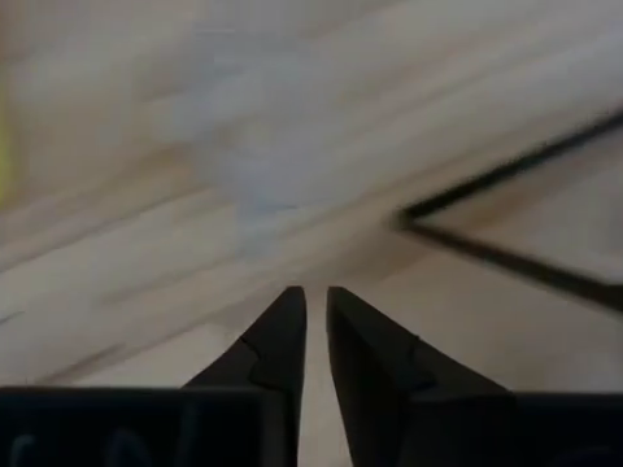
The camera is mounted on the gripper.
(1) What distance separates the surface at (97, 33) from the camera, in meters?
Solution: Roughly 0.19 m
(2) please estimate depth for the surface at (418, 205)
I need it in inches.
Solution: Roughly 10 in
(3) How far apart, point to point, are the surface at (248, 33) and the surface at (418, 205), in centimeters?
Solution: Roughly 14 cm
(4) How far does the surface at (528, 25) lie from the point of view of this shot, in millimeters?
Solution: Roughly 260 mm
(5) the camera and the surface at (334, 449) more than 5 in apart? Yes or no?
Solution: Yes
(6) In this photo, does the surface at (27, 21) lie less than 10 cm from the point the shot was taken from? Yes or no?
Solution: No
